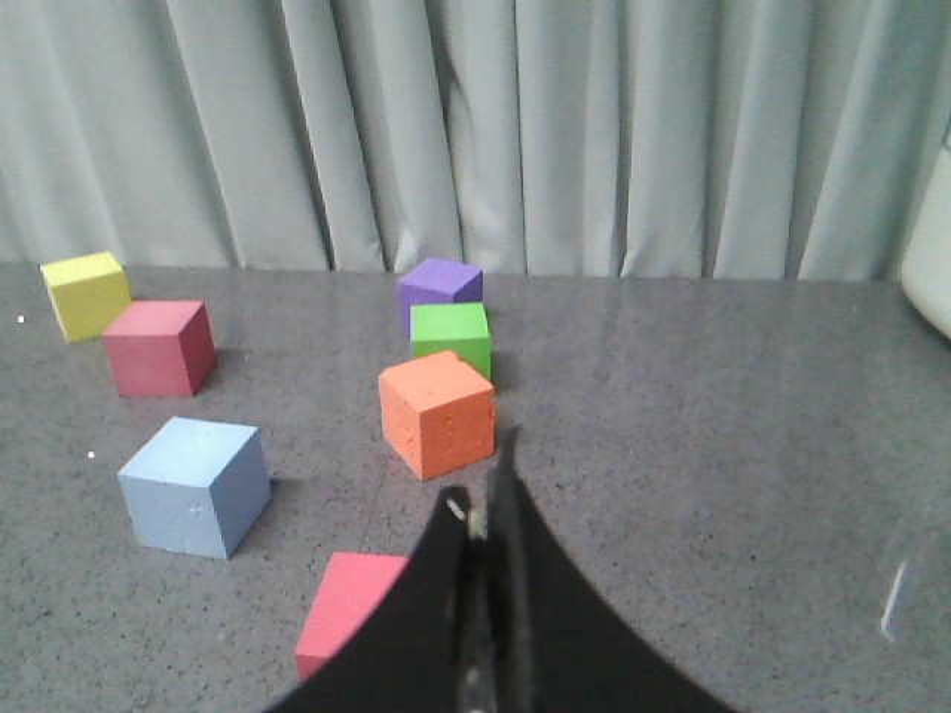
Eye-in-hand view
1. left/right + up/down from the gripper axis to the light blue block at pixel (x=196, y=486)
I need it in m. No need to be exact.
To center the light blue block at pixel (x=196, y=486) on the tool axis, the gripper moves 0.16m to the left and 0.16m down.
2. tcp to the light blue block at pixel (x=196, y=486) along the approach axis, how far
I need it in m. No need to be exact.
The approach-axis offset between the TCP and the light blue block at pixel (x=196, y=486) is 0.27m.
